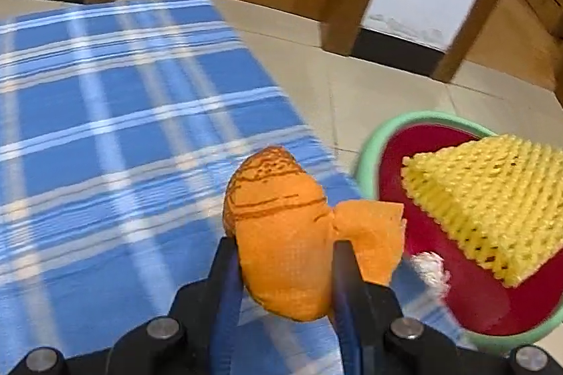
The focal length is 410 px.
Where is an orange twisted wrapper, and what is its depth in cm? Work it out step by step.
Position in the image: (279, 215)
Opposite edges: (270, 312), (325, 198)
Apparent size = √((325 - 270)² + (312 - 198)²) = 127 px
True size ≈ 3.7 cm
Depth = focal length × true size / apparent size = 410 × 3.7 / 127 = 11.9 cm
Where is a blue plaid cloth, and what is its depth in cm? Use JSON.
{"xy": [29, 182], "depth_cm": 21.2}
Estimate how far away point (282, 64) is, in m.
1.325
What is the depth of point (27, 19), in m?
0.311
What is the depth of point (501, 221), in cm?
14.5
